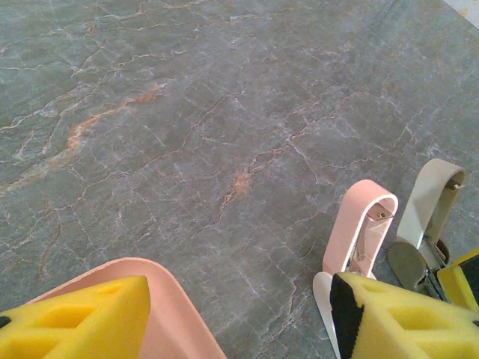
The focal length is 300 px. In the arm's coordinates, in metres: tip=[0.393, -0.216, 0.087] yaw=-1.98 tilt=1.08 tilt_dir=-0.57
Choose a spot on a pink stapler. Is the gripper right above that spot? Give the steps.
Pink stapler: pixel (368, 207)
Where the gripper would land: (199, 325)
Error right in the image ≈ 0.064 m
Error up in the image ≈ 0.042 m
Image right, in the arm's axes = (cos(yaw), sin(yaw)) = (cos(-1.98), sin(-1.98)) = (-0.398, -0.917)
Image up, in the arm's axes = (-sin(yaw), cos(yaw)) = (0.917, -0.398)
Move = error right × image right + error up × image up = 0.064 × (-0.398, -0.917) + 0.042 × (0.917, -0.398) = (0.013, -0.075) m
Target = tip + move = (0.393, -0.216) + (0.013, -0.075) = (0.406, -0.291) m
Distance to move = √(0.013² + (-0.075)²) = 0.076 m
Lined up (within 0.02 m)? 0.076 ≥ 0.02, so no
